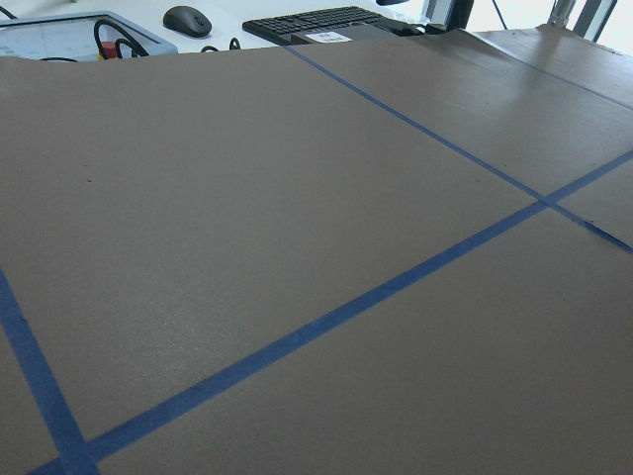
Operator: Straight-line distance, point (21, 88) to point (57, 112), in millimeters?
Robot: Roughly 56 mm
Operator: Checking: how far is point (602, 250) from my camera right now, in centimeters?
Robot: Roughly 36.4 cm
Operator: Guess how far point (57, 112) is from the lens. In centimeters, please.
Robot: Roughly 38.6 cm
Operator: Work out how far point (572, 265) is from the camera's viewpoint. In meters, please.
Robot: Roughly 0.341 m
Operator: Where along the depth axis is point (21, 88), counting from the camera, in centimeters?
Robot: Roughly 40.7 cm
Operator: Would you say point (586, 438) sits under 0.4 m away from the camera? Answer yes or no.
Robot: Yes
